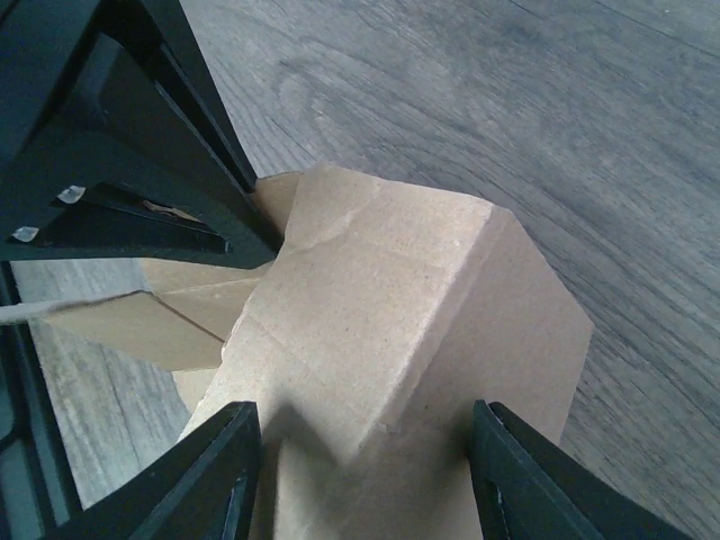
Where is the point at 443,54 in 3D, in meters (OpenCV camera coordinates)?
(0.064, -0.161, 0.327)

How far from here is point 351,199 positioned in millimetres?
108

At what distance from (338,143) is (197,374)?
0.609ft

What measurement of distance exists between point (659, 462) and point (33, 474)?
1.176 ft

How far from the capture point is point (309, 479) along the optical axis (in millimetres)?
85

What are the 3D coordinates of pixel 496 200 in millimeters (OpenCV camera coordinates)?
(86, -43, 270)

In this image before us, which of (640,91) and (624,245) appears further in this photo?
(640,91)

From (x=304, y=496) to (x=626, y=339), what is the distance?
20.1 cm

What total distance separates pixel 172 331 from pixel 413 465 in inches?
5.64

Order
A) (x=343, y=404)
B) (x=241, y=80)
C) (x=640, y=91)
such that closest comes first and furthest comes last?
(x=343, y=404) → (x=640, y=91) → (x=241, y=80)

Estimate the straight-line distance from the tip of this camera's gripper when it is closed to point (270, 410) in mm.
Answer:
22

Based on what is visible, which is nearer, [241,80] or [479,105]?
[479,105]

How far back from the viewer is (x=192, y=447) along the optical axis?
7.1cm

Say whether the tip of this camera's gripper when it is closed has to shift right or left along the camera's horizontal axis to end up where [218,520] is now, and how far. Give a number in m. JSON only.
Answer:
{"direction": "left", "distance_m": 0.026}

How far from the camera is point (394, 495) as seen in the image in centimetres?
8.3

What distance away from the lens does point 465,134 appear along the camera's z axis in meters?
0.29

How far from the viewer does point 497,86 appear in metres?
0.30

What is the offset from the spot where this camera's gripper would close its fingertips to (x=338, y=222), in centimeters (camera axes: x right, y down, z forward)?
(-0.6, -4.6, 1.4)

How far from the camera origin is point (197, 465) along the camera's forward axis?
0.222 feet

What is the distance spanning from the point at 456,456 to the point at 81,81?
0.10 metres

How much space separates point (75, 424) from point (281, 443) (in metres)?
0.27

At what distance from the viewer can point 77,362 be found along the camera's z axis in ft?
1.00

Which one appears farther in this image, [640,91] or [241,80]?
[241,80]

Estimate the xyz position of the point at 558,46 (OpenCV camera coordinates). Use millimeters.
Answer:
(140, -156, 303)

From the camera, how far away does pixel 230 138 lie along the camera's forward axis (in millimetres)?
114

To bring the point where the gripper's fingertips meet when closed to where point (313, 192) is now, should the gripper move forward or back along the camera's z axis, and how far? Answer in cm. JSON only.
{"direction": "forward", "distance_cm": 2.4}

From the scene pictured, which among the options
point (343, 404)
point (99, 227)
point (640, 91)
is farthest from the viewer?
point (640, 91)
